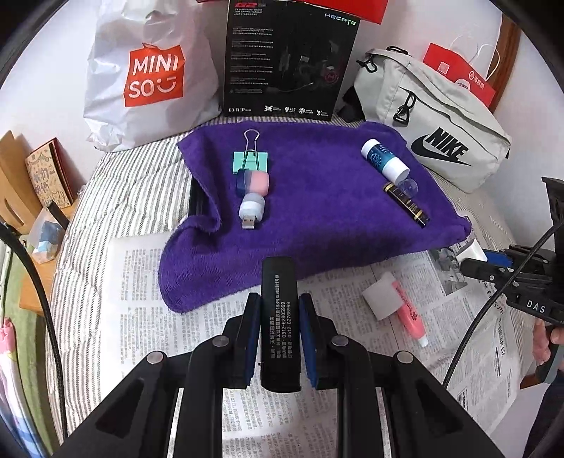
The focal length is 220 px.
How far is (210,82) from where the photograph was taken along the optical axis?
26.0 cm

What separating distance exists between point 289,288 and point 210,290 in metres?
0.076

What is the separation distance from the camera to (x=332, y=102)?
0.341 metres

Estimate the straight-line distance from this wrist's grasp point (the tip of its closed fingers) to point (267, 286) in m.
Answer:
0.014

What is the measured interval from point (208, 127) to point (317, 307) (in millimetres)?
261

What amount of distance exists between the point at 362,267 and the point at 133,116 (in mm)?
361

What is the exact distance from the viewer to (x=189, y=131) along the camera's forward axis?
307mm

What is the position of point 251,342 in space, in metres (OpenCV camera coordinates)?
(-0.012, 0.041, 0.083)

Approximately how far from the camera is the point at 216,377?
0.062 m

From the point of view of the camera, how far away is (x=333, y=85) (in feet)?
1.006

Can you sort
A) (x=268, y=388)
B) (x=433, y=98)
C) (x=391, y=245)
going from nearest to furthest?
(x=268, y=388), (x=391, y=245), (x=433, y=98)

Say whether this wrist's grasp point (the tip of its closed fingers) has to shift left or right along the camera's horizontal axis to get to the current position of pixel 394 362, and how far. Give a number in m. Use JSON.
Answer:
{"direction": "right", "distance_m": 0.044}

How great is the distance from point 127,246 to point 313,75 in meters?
0.381

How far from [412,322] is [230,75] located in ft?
1.382

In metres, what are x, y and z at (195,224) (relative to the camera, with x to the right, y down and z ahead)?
(-0.068, -0.016, 0.168)

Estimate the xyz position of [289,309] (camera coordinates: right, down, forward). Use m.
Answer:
(0.006, 0.036, 0.116)

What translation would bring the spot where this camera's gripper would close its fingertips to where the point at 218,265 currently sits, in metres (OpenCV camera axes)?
(-0.044, -0.020, 0.025)

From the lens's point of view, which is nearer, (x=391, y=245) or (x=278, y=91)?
(x=391, y=245)

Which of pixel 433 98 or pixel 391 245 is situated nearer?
pixel 391 245

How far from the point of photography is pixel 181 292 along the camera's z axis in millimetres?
157

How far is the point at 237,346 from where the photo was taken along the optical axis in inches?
3.04

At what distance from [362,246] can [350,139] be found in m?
0.194

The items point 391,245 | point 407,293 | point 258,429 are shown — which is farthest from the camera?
point 391,245

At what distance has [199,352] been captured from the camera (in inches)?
2.76

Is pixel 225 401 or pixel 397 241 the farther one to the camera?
pixel 397 241

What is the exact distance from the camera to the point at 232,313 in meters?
0.171

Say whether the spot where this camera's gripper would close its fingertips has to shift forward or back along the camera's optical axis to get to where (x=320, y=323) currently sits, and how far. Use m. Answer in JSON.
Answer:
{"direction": "back", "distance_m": 0.036}
